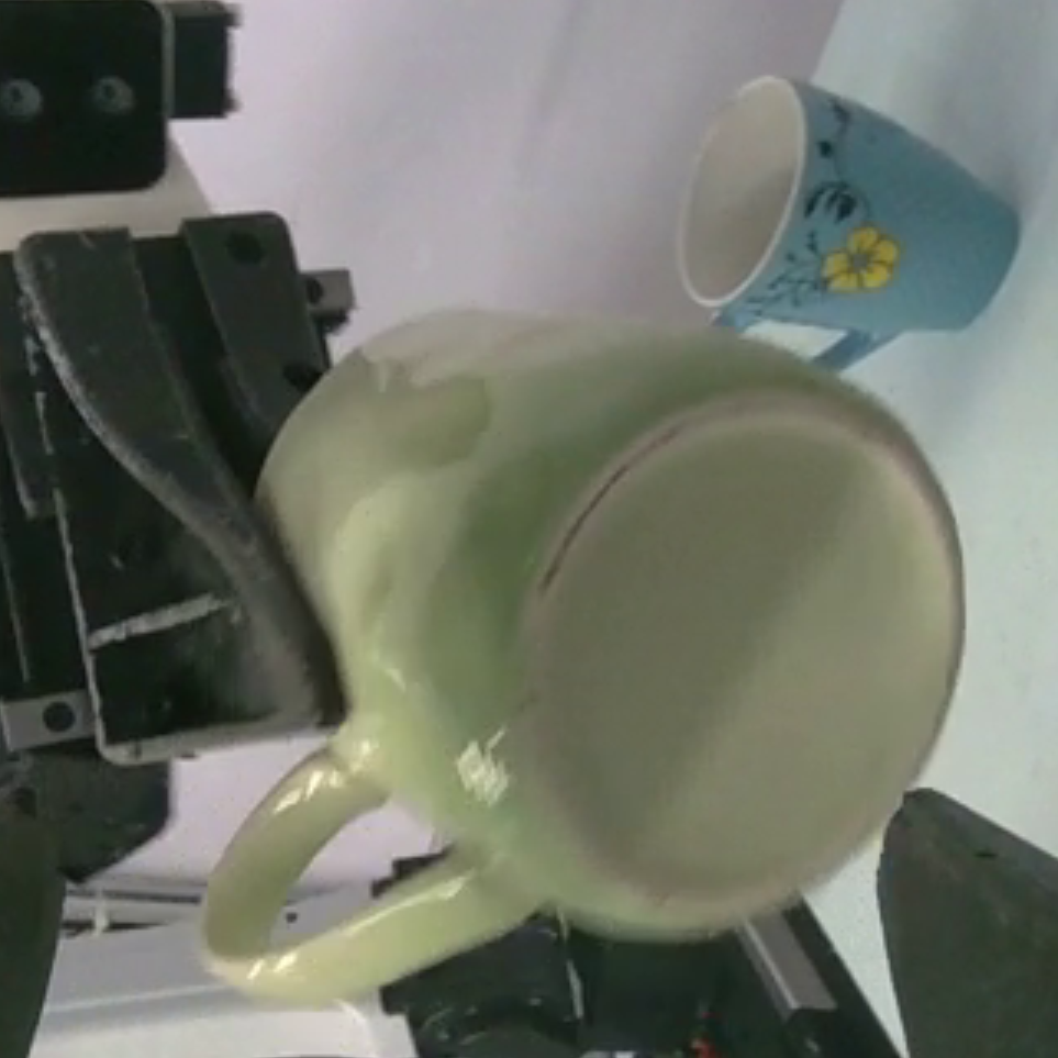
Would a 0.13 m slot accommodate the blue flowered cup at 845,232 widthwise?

yes

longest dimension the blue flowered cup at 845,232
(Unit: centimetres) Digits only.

11.9

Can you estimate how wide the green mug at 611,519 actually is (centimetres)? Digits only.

8.1

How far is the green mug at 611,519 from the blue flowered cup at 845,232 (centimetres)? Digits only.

35.0

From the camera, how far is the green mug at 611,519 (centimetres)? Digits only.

16.8

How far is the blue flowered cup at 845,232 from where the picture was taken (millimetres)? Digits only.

478

